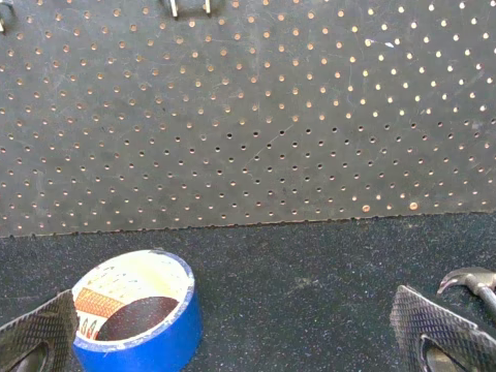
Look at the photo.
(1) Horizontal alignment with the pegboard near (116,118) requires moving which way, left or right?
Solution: left
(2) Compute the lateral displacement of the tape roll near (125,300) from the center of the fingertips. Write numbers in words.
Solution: left nine centimetres
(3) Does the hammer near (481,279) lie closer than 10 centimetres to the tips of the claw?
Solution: no
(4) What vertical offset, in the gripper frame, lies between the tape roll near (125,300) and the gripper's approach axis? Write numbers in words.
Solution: down fourteen centimetres
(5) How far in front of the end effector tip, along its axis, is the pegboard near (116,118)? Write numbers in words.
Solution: twenty-five centimetres
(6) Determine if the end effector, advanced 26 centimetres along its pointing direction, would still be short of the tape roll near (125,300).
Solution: no
